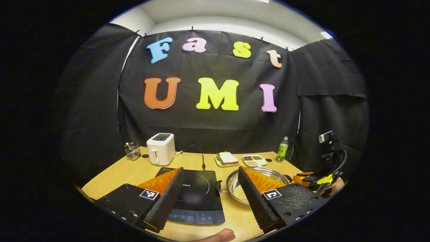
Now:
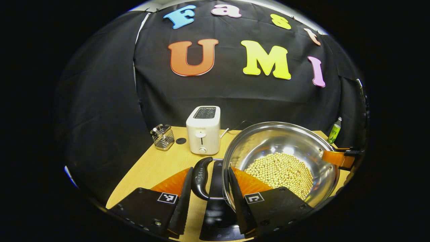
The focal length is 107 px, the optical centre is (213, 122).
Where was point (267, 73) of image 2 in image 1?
[216, 107]
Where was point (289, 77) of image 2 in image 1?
[236, 108]
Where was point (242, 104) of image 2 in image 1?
[194, 132]
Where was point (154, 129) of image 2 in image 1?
[127, 144]
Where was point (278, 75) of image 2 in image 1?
[226, 107]
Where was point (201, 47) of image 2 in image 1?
[167, 84]
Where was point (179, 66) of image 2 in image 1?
[150, 100]
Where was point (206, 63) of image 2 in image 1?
[169, 99]
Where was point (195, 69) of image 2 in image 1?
[160, 104]
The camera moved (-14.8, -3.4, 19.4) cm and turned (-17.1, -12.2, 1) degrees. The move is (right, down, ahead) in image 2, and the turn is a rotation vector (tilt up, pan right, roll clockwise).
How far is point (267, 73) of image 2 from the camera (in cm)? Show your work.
Same point in image 1: (216, 107)
Lens distortion: too large to triangulate
Depth by eye ≈ 55.1 cm
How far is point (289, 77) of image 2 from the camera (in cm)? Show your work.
Same point in image 1: (236, 108)
Lens distortion: too large to triangulate
Depth by eye ≈ 53.2 cm
